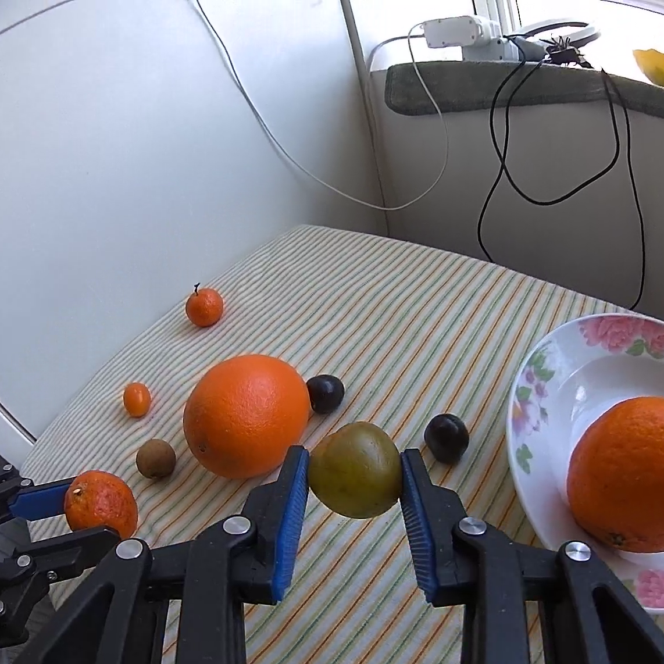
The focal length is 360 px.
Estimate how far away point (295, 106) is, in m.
0.368
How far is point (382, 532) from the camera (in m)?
0.159
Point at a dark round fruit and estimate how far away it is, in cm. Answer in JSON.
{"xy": [445, 434], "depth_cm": 17.1}
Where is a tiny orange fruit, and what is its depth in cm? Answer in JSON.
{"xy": [203, 305], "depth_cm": 30.6}
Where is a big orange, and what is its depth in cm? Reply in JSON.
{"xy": [248, 407], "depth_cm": 16.5}
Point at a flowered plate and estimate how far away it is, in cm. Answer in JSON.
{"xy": [594, 363], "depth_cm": 17.8}
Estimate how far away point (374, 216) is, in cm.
56.2
